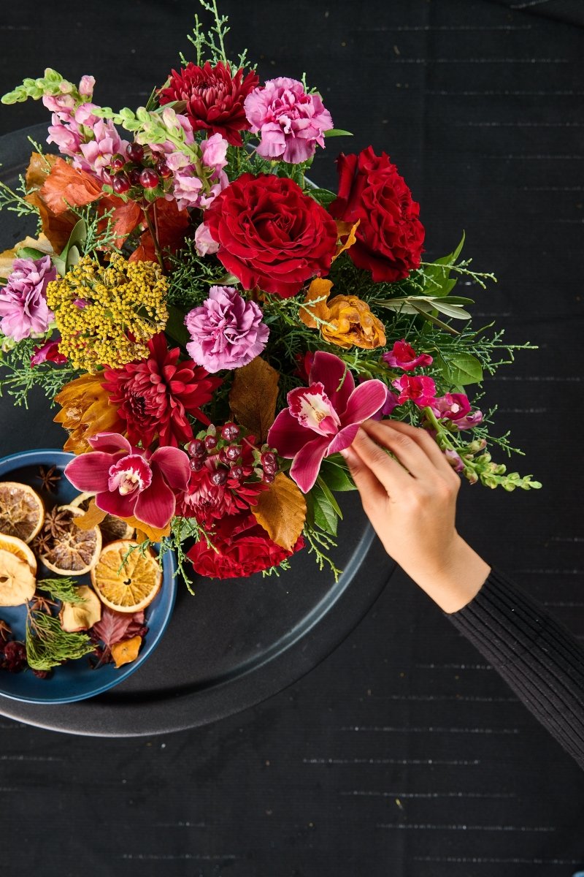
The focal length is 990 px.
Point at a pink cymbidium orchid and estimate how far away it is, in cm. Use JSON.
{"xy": [323, 417], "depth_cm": 68.2}
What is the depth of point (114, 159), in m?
0.64
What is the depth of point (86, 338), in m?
0.67
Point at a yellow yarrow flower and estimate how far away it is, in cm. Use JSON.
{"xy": [108, 310], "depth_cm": 65.1}
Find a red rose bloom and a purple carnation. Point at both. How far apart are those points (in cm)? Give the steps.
Red rose bloom: at (378, 215), depth: about 68.0 cm
Purple carnation: at (287, 120), depth: about 64.9 cm
Gap across the image: about 8.3 cm
Depth gap = 68.0 - 64.9 = 3.1 cm
Total distance = sqrt(gap across the image^2 + depth gap^2) = sqrt(8.3^2 + 3.1^2) = 8.9 cm
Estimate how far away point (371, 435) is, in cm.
73.6
